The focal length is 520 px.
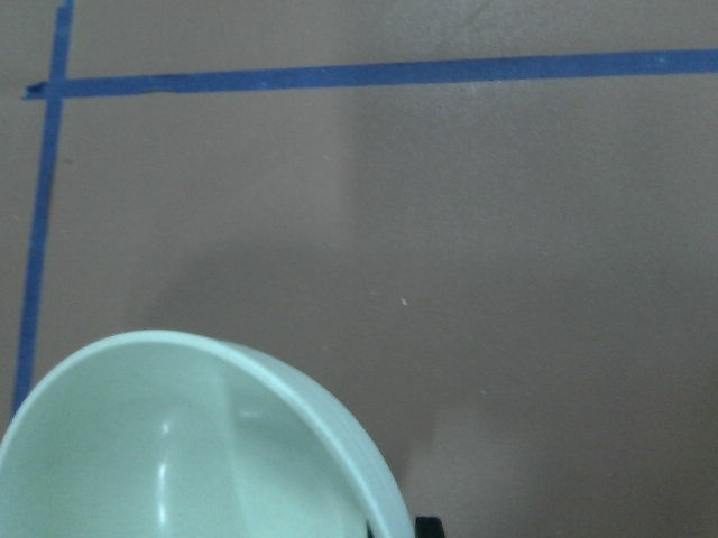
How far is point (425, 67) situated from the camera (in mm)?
230

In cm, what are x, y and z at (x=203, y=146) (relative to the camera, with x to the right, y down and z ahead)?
(-7.5, -5.8, 24.7)

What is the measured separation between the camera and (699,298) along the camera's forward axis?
19.9 centimetres

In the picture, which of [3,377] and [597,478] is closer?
[597,478]

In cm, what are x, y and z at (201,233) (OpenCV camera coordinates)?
(-7.4, -1.6, 24.3)

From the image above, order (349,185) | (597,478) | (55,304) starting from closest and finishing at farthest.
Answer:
(597,478) → (349,185) → (55,304)

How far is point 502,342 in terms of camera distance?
0.212 meters

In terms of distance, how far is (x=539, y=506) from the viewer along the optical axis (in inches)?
7.98

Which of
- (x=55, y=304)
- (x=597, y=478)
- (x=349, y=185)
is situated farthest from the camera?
(x=55, y=304)

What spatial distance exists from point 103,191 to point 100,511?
149mm

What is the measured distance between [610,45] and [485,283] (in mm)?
112

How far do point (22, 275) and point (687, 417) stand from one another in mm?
304

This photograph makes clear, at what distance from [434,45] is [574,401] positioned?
16.2 cm

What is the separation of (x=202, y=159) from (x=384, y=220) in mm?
93

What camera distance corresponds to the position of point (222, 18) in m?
0.252

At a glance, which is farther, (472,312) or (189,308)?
(189,308)

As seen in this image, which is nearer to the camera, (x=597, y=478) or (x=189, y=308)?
(x=597, y=478)

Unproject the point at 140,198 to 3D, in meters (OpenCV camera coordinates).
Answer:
(-0.106, -0.033, 0.251)

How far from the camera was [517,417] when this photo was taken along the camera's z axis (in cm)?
20.8

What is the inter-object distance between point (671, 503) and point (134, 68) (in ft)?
0.998

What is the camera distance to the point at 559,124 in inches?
8.52

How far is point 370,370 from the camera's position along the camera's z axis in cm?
22.1

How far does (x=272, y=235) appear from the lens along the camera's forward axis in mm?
236
